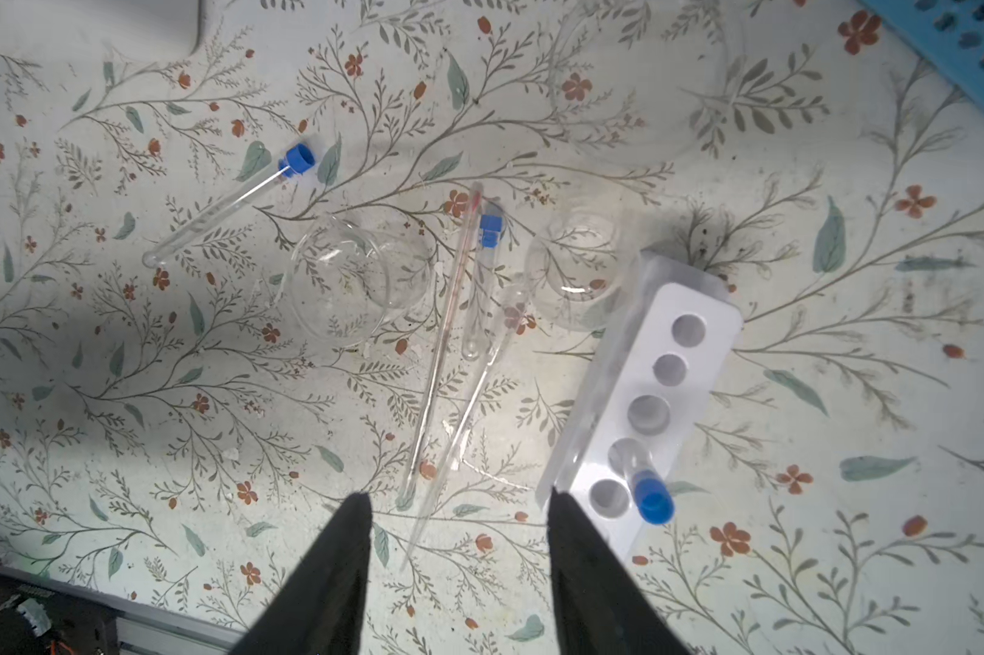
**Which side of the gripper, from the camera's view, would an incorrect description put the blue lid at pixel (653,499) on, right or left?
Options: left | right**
left

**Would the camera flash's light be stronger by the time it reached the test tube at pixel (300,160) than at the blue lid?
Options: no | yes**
no

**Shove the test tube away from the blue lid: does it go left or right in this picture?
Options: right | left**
left

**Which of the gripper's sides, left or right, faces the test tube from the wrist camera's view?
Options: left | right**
left

